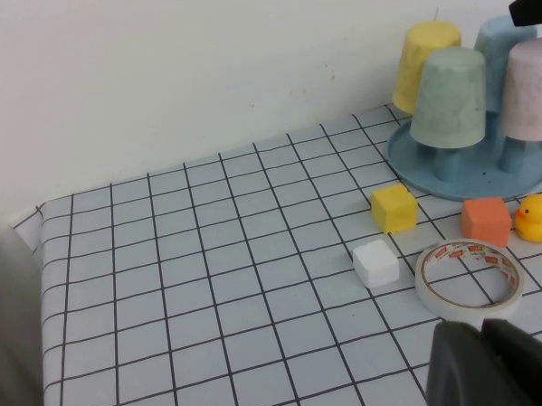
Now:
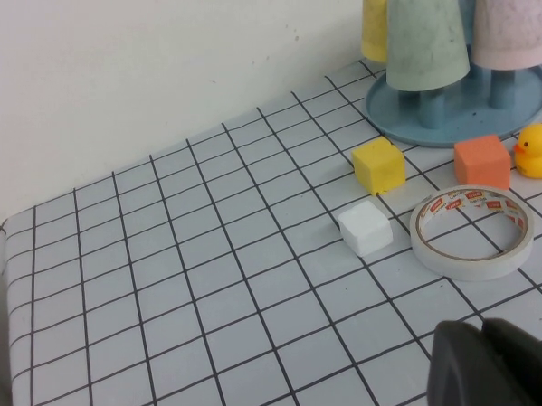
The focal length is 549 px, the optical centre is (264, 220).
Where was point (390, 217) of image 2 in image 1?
[398, 256]
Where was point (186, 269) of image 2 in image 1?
[210, 275]
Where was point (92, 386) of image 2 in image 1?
[119, 368]
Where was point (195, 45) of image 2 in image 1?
[242, 72]
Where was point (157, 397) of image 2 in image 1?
[177, 386]
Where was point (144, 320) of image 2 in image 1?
[169, 316]
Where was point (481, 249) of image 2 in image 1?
[476, 298]
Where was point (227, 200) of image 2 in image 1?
[252, 217]
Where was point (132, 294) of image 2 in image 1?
[159, 290]
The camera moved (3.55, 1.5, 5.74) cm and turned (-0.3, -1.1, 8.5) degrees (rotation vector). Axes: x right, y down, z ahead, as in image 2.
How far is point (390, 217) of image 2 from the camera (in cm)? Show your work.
Match in image 1: (398, 256)
Lens distortion: small
Corrected for the turn = (398, 256) rotated by (0.3, 1.1, -8.5) degrees = (413, 232)
Parallax in x = 413 - 390 = 23 px
Pixels from centre = 413 - 264 = 149 px
Depth = (focal length * move right - pixels from centre * move ahead) / parallax = (549 * 3.55 - 149 * 5.74) / 23 = (1948.95 - 855.26) / 23 = 1093.69 / 23 = 47.6 cm
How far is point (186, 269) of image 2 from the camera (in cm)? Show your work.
Match in image 1: (210, 275)
Lens distortion: small
Corrected for the turn = (210, 275) rotated by (0.3, 1.1, -8.5) degrees = (229, 279)
Parallax in x = 229 - 186 = 43 px
Pixels from centre = 229 - 264 = -35 px
Depth = (focal length * move right - pixels from centre * move ahead) / parallax = (549 * 3.55 - (-35) * 5.74) / 43 = (1948.95 - (-200.9)) / 43 = 2149.85 / 43 = 50.0 cm
